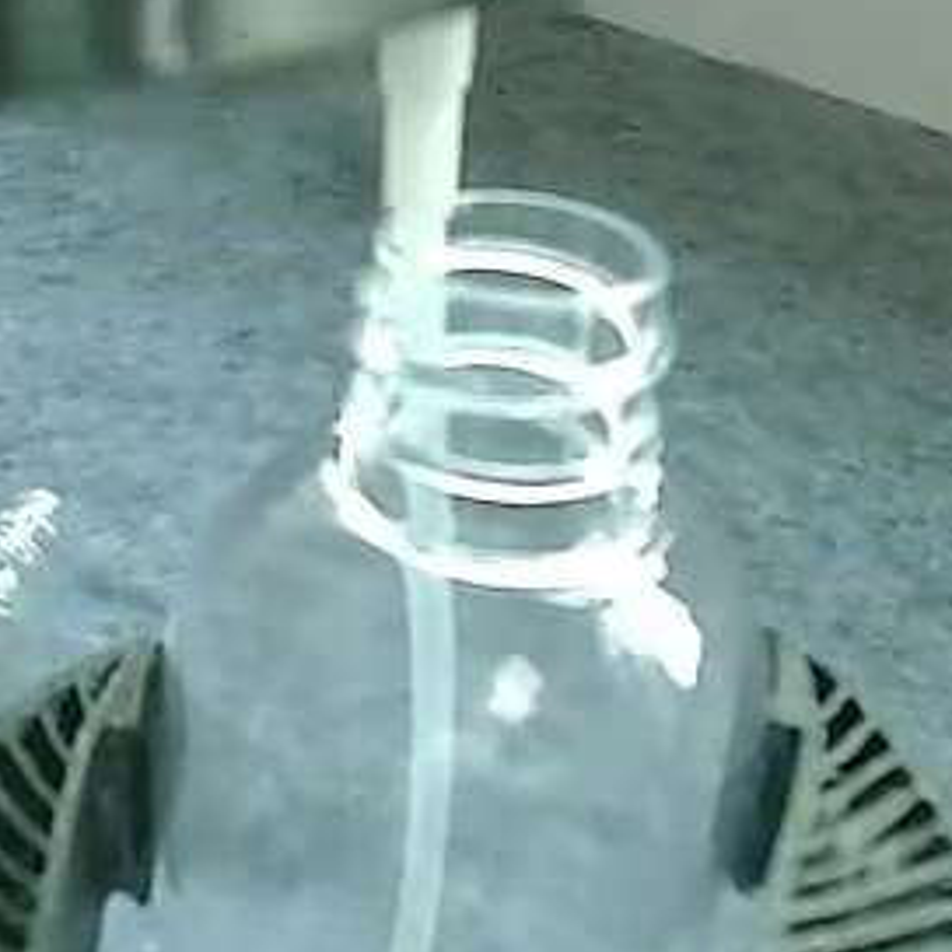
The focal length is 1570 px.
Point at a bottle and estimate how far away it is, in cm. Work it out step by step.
Position in the image: (470, 670)
Endpoints: (175, 690), (747, 733)
Apparent size = sqrt((747 - 175)^2 + (733 - 690)^2) = 574 px
True size ≈ 4.2 cm
Depth = focal length * true size / apparent size = 1570 * 4.2 / 574 = 11.5 cm
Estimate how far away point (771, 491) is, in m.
0.314
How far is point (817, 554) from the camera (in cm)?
29.9
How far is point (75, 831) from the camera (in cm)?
10.7
